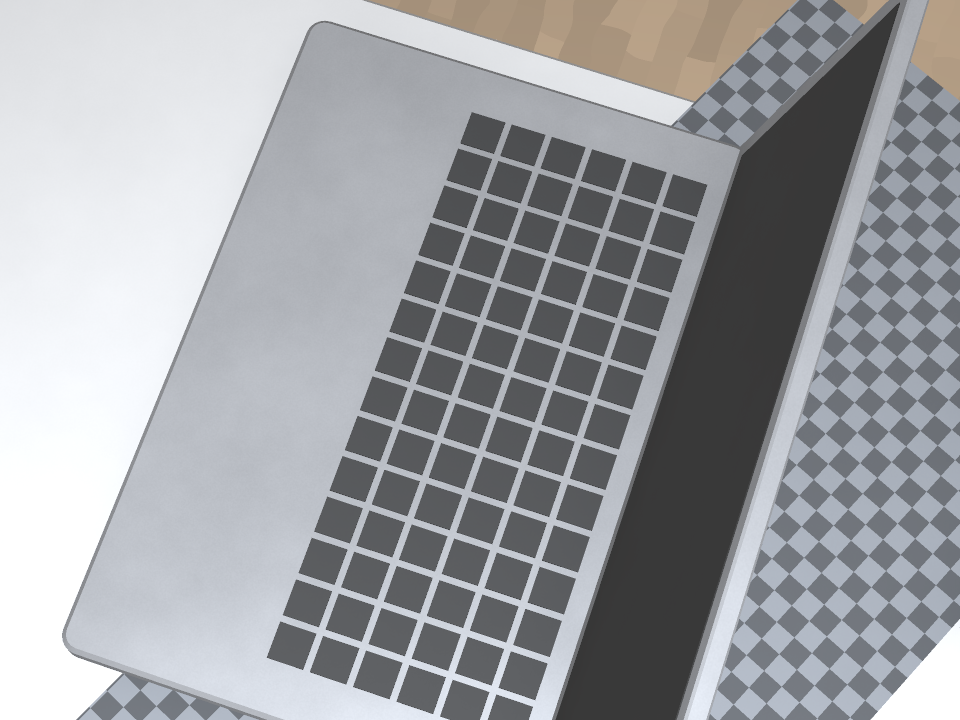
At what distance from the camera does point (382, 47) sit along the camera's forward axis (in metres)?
1.02

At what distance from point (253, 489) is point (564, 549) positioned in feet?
0.44

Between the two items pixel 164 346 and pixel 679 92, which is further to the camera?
pixel 679 92

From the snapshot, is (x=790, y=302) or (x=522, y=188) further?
(x=522, y=188)

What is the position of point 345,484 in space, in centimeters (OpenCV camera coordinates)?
(-5.7, 5.3, 95.0)

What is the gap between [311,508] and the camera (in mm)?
947

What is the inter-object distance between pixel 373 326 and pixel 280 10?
16.9 centimetres

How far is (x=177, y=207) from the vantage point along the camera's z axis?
1.01 meters

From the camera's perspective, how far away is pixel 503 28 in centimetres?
177.7

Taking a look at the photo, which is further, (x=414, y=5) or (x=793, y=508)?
(x=414, y=5)

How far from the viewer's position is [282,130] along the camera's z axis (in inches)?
39.59

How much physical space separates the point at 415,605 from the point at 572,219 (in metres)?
0.19

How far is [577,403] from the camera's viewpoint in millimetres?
962

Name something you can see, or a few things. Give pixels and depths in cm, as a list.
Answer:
- laptop (485,395): 96.3 cm

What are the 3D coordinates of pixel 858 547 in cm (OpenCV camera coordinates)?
(16.2, 8.0, 95.4)

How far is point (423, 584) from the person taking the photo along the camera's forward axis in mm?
935

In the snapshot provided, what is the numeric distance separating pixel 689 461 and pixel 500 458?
117 mm

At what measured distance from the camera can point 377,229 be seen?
990 millimetres
